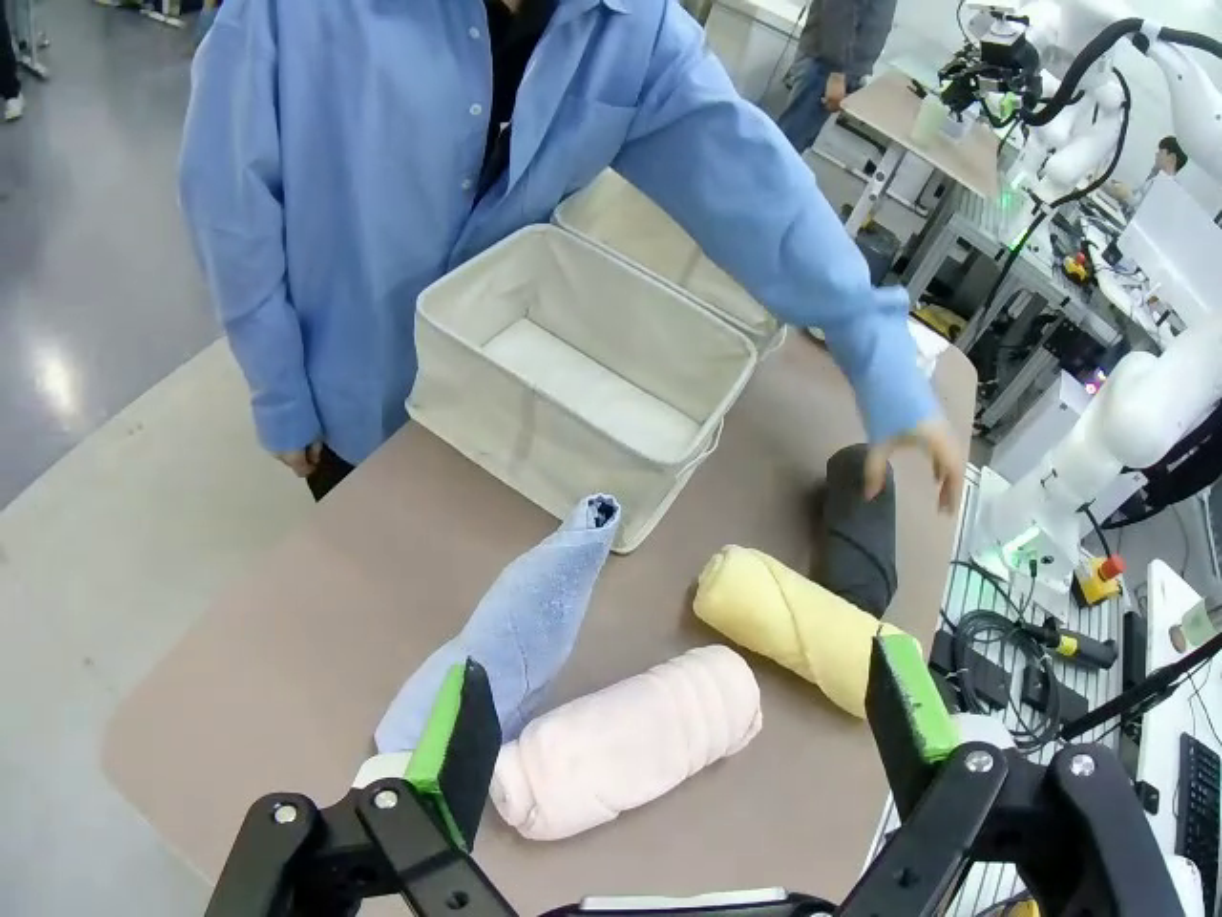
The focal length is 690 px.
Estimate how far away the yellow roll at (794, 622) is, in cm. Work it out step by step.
Actual size: about 7.8 cm
Edges: (773, 660), (816, 586)
Size in pixels = sqrt((816 - 773)^2 + (660 - 586)^2) = 86 px
Distance = focal length * actual size / size in pixels = 690 * 7.8 / 86 = 62.6 cm
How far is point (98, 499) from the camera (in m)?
1.37
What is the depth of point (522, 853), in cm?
46.5
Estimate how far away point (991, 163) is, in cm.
226.2
